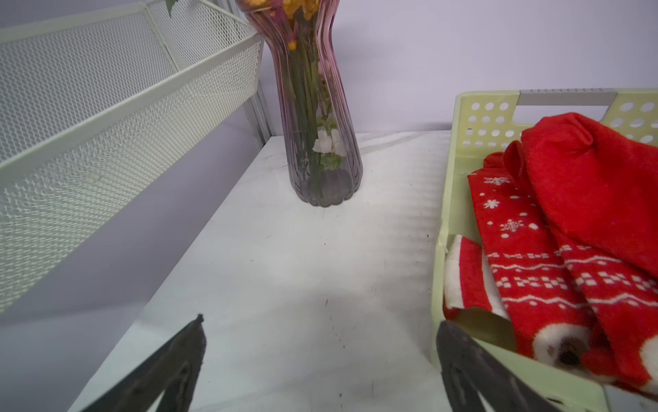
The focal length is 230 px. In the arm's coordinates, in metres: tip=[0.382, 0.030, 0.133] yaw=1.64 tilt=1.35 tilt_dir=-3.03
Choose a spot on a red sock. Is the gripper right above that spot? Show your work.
Red sock: at (551, 316)
Spot straight below the gripper: (351, 405)
Offset right in the image ≈ 0.133 m
Offset up in the image ≈ 0.028 m
Image right, in the arm's axes = (cos(yaw), sin(yaw)) = (cos(1.64), sin(1.64)) = (-0.069, 0.998)
Image up, in the arm's axes = (-sin(yaw), cos(yaw)) = (-0.998, -0.069)
Move = offset right · image right + offset up · image up = 0.133 · (-0.069, 0.998) + 0.028 · (-0.998, -0.069) = (-0.037, 0.131) m
New position = tip + move = (0.382, 0.030) + (-0.037, 0.131) = (0.345, 0.161) m
Length of the move = √((-0.037)² + 0.131²) = 0.136 m
Lined up (within 0.02 m)? 0.136 ≥ 0.02, so no
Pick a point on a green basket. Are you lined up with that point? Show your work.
Green basket: at (485, 129)
Spot straight below the gripper: (351, 405)
Offset right in the image ≈ 0.201 m
Offset up in the image ≈ 0.245 m
Image right, in the arm's axes = (cos(yaw), sin(yaw)) = (cos(1.64), sin(1.64)) = (-0.069, 0.998)
Image up, in the arm's axes = (-sin(yaw), cos(yaw)) = (-0.998, -0.069)
Move = offset right · image right + offset up · image up = 0.201 · (-0.069, 0.998) + 0.245 · (-0.998, -0.069) = (-0.258, 0.184) m
New position = tip + move = (0.382, 0.030) + (-0.258, 0.184) = (0.124, 0.214) m
Length of the move = √((-0.258)² + 0.184²) = 0.317 m
Lined up (within 0.02 m)? 0.317 ≥ 0.02, so no
